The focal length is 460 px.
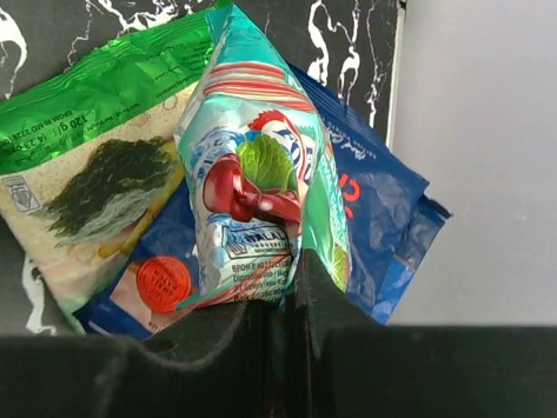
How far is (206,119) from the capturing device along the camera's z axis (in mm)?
132

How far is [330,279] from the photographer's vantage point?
0.367ft

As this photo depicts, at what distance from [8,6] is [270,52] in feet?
0.480

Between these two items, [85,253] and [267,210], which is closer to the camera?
[267,210]

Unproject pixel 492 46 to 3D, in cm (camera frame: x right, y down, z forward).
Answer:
(20.3, -15.4, 42.3)

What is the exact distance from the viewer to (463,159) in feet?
1.416

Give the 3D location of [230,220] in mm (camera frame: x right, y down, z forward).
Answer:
(-11, 3, 112)

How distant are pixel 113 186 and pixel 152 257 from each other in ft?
0.137

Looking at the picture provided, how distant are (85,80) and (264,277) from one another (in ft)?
0.533

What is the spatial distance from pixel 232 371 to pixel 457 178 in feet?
1.341

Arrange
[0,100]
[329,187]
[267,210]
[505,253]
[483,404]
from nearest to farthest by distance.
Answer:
[483,404] < [267,210] < [329,187] < [0,100] < [505,253]

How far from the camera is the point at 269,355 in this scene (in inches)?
4.41

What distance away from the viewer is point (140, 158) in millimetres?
232

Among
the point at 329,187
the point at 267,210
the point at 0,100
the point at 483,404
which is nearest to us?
the point at 483,404

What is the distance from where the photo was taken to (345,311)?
9.0cm

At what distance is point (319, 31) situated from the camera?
0.366 m

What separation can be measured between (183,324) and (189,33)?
8.36 inches

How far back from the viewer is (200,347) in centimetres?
7.0

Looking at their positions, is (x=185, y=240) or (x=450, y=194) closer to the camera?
(x=185, y=240)

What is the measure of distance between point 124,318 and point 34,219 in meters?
0.062

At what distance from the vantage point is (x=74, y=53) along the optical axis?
0.248 metres

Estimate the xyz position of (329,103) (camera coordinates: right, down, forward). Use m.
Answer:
(0.032, -0.066, 0.287)

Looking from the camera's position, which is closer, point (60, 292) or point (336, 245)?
point (336, 245)
